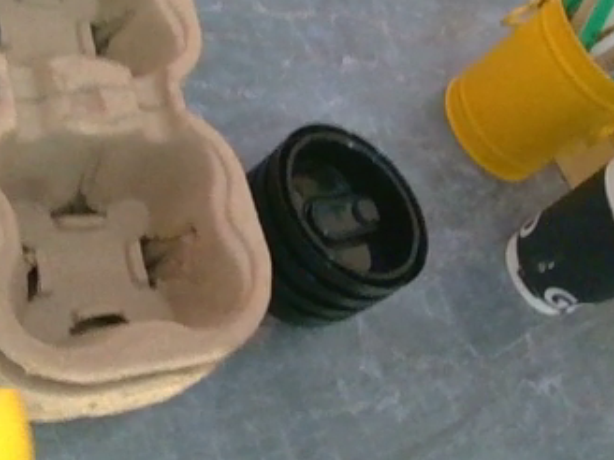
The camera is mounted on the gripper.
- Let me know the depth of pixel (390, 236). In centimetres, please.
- about 37.1 cm
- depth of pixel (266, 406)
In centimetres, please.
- about 35.4 cm
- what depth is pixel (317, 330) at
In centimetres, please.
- about 38.8 cm
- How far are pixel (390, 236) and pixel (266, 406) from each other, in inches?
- about 4.0 in
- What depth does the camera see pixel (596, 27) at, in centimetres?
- about 43.4 cm
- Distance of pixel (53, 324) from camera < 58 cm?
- yes
